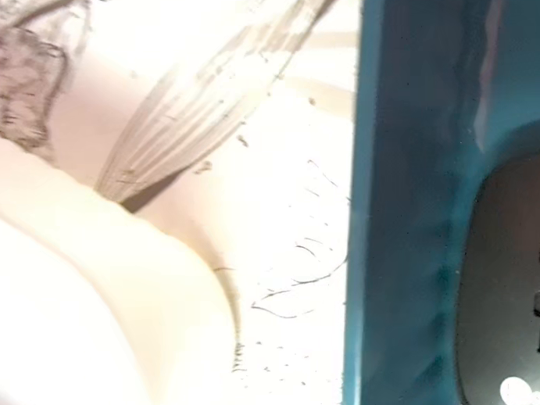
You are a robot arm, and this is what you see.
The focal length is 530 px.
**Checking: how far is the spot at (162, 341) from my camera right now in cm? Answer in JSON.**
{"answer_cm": 19.8}

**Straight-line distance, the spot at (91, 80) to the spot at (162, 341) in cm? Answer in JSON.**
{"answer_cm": 12.4}

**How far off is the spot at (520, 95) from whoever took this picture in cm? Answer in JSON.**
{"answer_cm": 15.9}

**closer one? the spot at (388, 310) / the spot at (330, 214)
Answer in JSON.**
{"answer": "spot at (388, 310)"}

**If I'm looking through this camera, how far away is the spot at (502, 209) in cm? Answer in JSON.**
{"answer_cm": 15.1}

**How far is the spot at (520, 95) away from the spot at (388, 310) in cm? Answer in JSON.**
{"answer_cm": 8.0}

